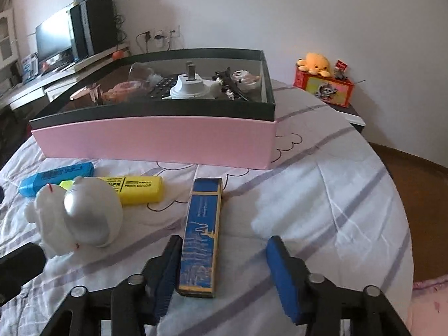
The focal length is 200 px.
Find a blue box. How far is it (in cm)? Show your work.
Pixel: (200, 238)
Endpoints: (184, 235), (218, 238)
Span in the image = √((218 − 184)² + (238 − 235)²) = 34 px
Real span ≈ 1.9 cm
Distance from the camera = focal length × real span / span in the image = 200 × 1.9 / 34 = 11.2 cm
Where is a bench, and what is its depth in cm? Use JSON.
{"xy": [327, 201], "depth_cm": 14.0}
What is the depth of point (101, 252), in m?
0.115
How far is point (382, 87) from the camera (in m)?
0.954
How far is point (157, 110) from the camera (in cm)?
13.8
